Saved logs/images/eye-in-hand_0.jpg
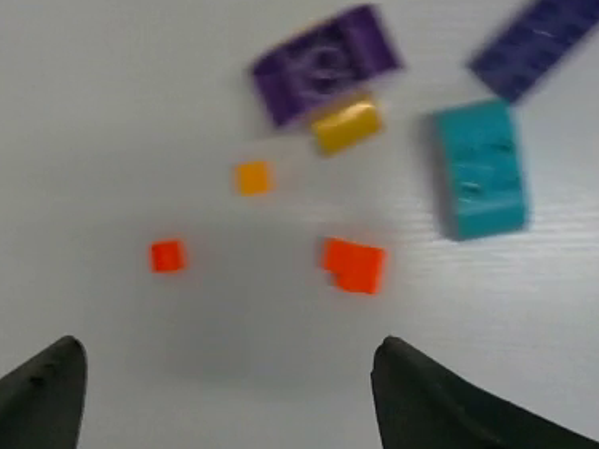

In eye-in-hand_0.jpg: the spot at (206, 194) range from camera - 33.5 cm
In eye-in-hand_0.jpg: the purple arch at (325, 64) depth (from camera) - 27.2 cm
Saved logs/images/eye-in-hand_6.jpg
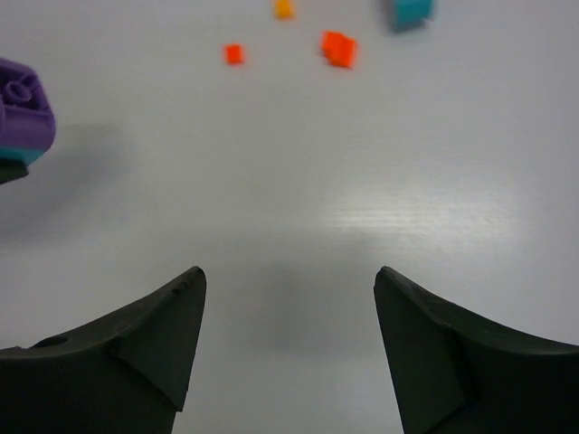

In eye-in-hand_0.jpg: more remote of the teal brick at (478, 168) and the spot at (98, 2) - The spot at (98, 2)
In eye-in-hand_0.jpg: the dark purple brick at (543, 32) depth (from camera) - 31.1 cm
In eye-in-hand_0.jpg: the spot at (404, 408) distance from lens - 12.6 cm
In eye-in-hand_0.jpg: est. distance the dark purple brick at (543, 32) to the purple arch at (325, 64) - 11.4 cm
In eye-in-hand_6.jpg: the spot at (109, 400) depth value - 7.1 cm
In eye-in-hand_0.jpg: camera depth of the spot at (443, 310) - 32.8 cm
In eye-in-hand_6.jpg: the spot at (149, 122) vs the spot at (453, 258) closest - The spot at (453, 258)
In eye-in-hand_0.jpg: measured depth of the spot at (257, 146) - 33.2 cm
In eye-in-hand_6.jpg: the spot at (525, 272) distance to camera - 28.8 cm
